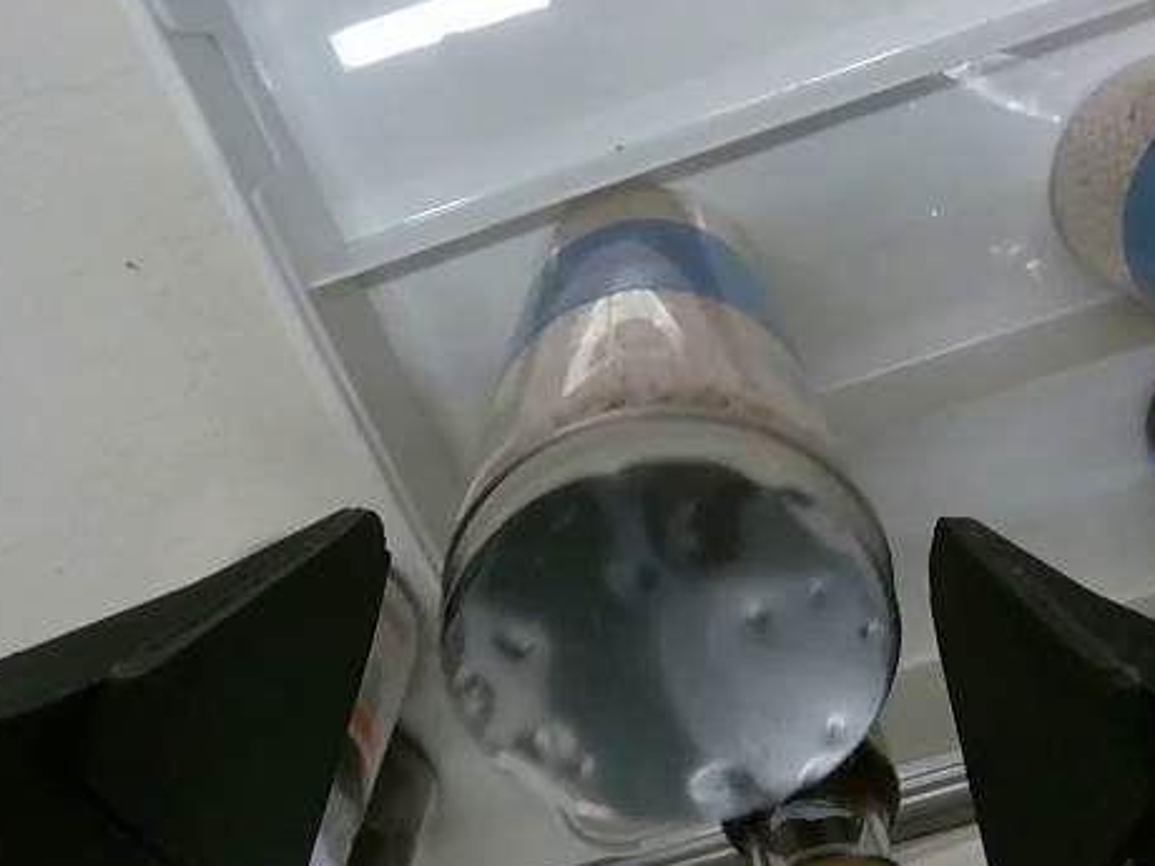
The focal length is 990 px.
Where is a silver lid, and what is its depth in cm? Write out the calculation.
Location: (674, 623)
Endpoints: (445, 614), (897, 614)
Apparent span = 897 - 445 = 452 px
Real span ≈ 5.4 cm
Depth = focal length · real span / apparent span = 990 · 5.4 / 452 = 11.8 cm
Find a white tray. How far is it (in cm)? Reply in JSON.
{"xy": [423, 28], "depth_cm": 22.9}
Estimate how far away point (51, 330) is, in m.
0.261
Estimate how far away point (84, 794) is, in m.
0.079
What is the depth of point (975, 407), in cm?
27.8
